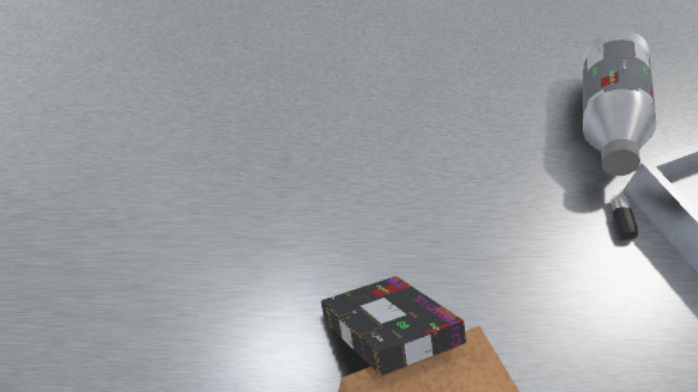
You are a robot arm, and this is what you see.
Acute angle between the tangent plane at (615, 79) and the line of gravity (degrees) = 62 degrees
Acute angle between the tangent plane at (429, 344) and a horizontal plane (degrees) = 53 degrees
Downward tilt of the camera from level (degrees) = 49 degrees
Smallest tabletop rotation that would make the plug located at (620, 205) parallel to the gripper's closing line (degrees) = 88 degrees
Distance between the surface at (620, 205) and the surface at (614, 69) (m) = 0.124 metres
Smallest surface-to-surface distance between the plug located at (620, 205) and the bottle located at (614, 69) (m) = 0.016 metres
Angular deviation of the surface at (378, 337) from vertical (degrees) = 53 degrees
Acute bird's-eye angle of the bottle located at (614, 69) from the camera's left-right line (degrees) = 77 degrees
